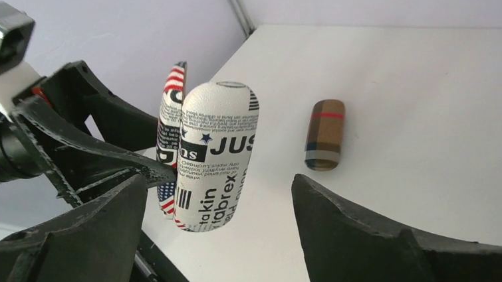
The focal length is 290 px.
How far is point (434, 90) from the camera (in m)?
0.504
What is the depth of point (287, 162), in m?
0.556
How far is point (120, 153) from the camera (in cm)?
22.4
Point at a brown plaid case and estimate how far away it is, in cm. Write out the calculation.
Position in the image: (328, 110)
Edges: (308, 132), (342, 137)
Span in pixels = √((342 - 308)² + (137 - 132)²) = 34 px
Actual span ≈ 5.8 cm
Depth = focal length · actual span / span in pixels = 290 · 5.8 / 34 = 49.5 cm
